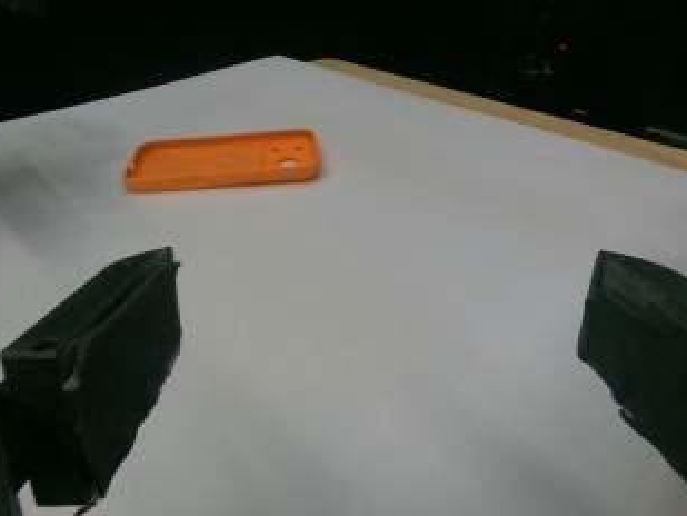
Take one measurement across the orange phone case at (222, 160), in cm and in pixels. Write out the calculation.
Physical size ≈ 15.4 cm
Edge pixels: (128, 167), (317, 153)
Size in pixels = √((317 - 128)² + (167 - 153)²) = 190 px
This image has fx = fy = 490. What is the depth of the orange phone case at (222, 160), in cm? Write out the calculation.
Depth = focal length · physical size / size in pixels = 490 · 15.4 / 190 = 39.7 cm
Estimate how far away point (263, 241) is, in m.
0.312
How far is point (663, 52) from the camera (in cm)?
143.4
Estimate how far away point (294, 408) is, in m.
0.209
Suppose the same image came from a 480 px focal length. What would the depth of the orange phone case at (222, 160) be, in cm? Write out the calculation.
Depth = focal length · physical size / size in pixels = 480 · 15.4 / 190 = 38.9 cm
